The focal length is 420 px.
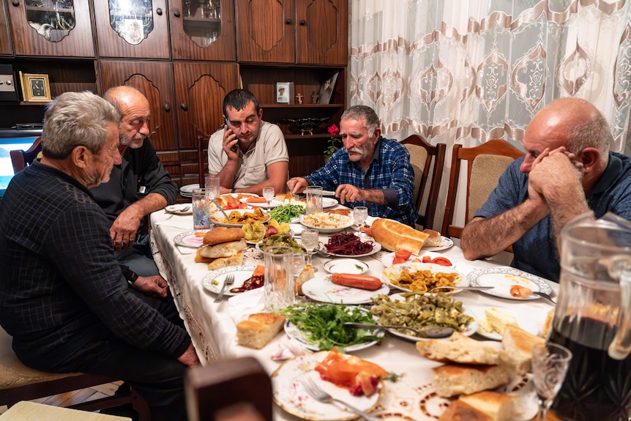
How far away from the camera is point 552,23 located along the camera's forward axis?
222cm

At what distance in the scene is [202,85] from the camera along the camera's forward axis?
12.8ft

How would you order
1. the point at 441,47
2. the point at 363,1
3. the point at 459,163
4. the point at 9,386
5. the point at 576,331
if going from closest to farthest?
the point at 576,331, the point at 9,386, the point at 459,163, the point at 441,47, the point at 363,1

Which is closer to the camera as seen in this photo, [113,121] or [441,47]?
[113,121]

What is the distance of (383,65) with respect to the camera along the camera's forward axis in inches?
144

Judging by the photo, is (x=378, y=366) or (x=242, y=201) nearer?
(x=378, y=366)

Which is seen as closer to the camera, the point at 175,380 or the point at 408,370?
the point at 408,370

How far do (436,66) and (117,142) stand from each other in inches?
91.1

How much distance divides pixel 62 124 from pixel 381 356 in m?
1.27

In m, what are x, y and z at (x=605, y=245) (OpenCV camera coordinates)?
(0.48, 0.06, 0.69)

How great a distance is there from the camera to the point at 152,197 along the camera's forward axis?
8.33ft

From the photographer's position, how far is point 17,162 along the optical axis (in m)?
2.59

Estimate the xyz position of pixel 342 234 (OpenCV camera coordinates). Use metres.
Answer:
(0.11, 0.10, 1.72)

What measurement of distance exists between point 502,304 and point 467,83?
2.02 m

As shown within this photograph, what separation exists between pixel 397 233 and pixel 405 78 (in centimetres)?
216

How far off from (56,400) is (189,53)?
290 centimetres

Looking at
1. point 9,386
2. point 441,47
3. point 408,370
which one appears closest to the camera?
point 408,370

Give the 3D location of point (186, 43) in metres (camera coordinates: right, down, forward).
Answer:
(-1.17, -1.51, 3.78)

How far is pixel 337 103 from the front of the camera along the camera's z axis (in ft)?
14.9

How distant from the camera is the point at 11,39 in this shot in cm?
326

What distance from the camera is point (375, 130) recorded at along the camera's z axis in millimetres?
2768

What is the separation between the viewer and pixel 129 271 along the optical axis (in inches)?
77.4

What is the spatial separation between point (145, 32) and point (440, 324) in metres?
3.68
